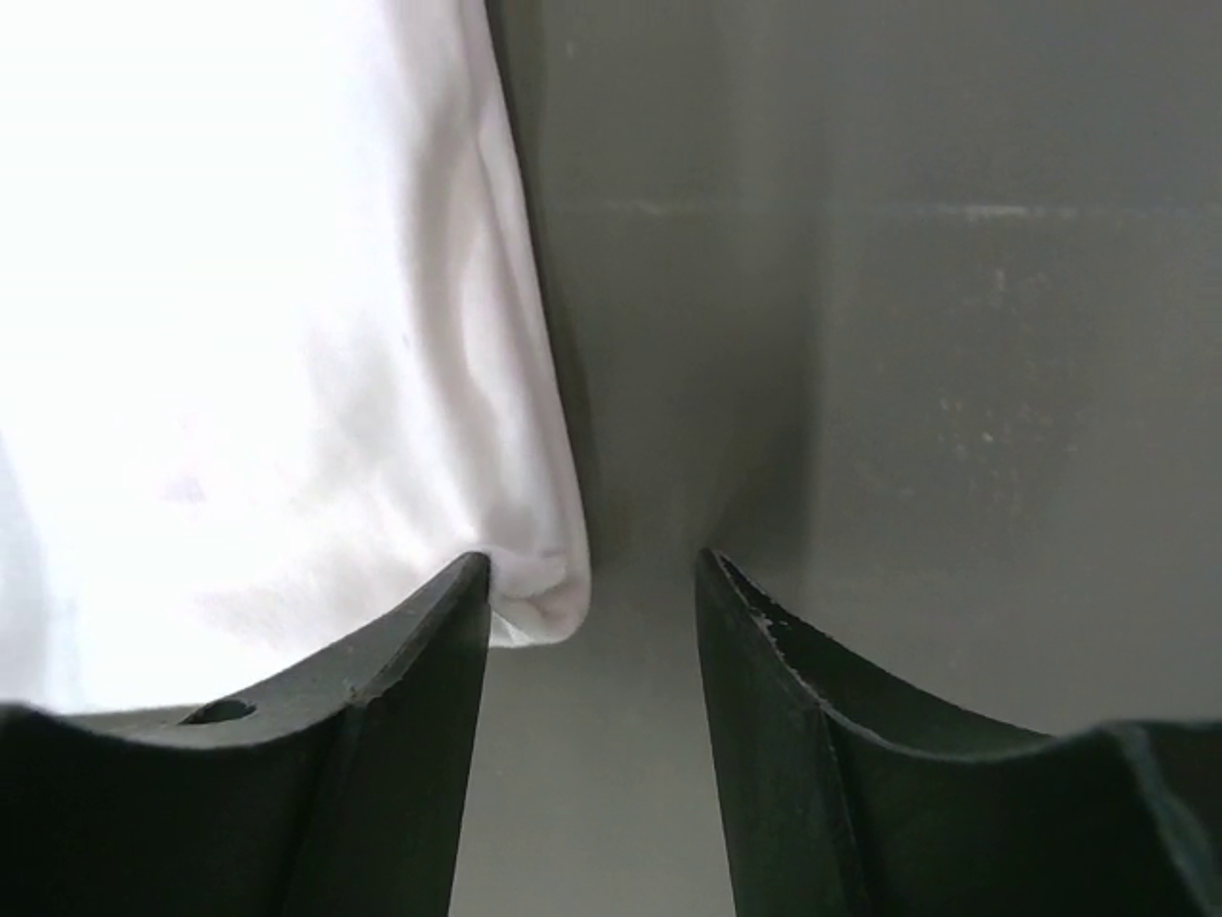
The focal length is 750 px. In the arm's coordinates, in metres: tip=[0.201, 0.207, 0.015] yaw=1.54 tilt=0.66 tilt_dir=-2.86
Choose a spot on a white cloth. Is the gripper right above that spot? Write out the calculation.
White cloth: pixel (277, 377)
Spot straight below the gripper: (595, 561)
Gap right in the image ~ -0.067 m
Gap up in the image ~ 0.035 m
Image right, in the arm's axes = (cos(yaw), sin(yaw)) = (cos(1.54), sin(1.54)) = (0.031, 1.000)
Image up, in the arm's axes = (-sin(yaw), cos(yaw)) = (-1.000, 0.031)
Move = gap right * image right + gap up * image up = -0.067 * (0.031, 1.000) + 0.035 * (-1.000, 0.031) = (-0.037, -0.066) m
New position = tip + move = (0.201, 0.207) + (-0.037, -0.066) = (0.164, 0.141) m
Length of the move = sqrt((-0.037)**2 + (-0.066)**2) = 0.076 m
Lined up (within 0.02 m)? 0.076 >= 0.02, so no
